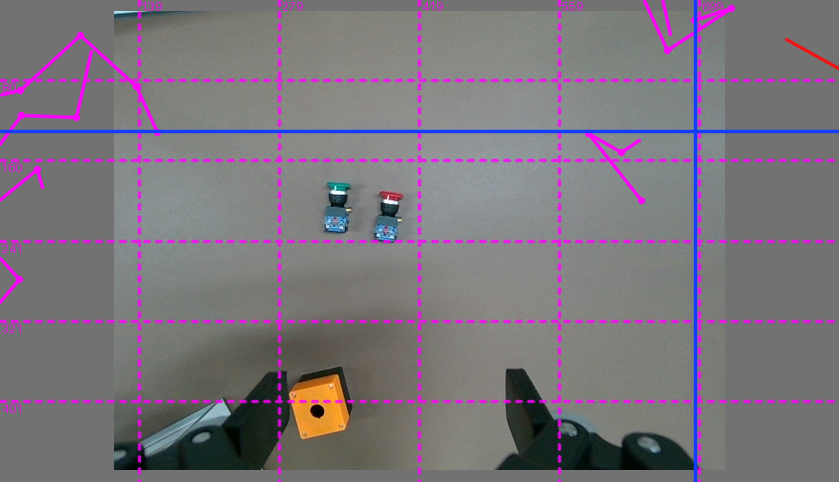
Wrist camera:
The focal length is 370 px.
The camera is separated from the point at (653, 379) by 632 mm.
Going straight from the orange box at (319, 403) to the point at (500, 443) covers 320 mm.
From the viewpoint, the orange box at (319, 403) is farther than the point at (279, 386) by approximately 423 mm.
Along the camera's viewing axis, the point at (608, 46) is 590 mm out.
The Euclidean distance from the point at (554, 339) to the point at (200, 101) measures 706 mm.
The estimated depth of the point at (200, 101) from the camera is 594 mm.
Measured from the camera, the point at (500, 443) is 640 mm away.
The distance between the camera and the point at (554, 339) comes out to 627 mm.
